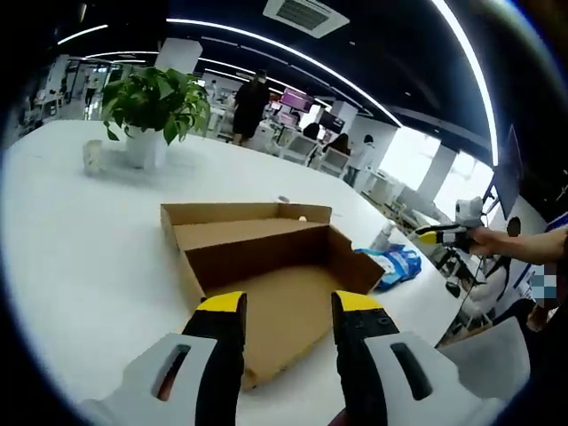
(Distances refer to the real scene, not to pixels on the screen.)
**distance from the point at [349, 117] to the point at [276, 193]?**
691.0 cm or so.

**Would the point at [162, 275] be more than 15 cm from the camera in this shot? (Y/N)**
Y

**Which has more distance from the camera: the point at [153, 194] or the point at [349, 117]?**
The point at [349, 117], it's more distant.

